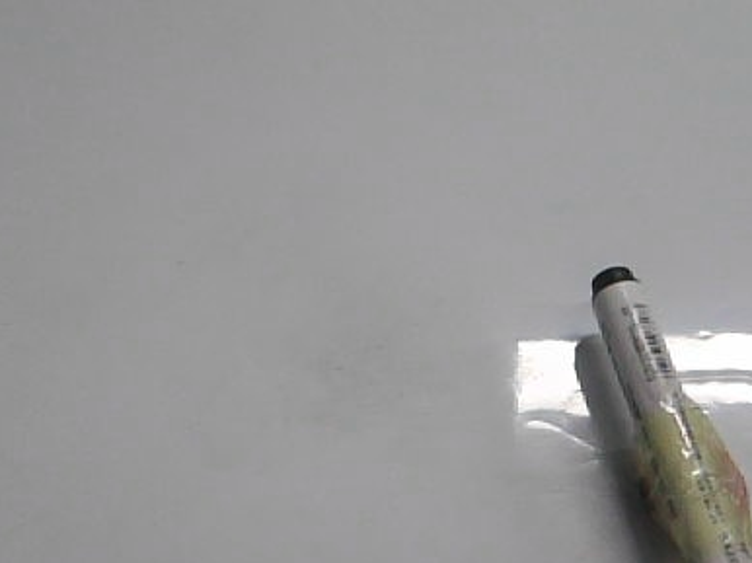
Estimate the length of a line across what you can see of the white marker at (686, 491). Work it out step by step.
True span ≈ 2.8 cm
Edges: (653, 508), (737, 466)
Span in the image = √((737 − 653)² + (508 − 466)²) = 94 px
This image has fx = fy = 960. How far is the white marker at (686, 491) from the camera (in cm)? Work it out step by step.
Depth = focal length × true span ÷ span in the image = 960 × 2.8 ÷ 94 = 28.6 cm
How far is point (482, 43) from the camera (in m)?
0.363
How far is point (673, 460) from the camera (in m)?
0.265
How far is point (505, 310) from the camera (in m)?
0.315
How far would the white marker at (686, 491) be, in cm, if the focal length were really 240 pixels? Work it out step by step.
Depth = focal length × true span ÷ span in the image = 240 × 2.8 ÷ 94 = 7.1 cm
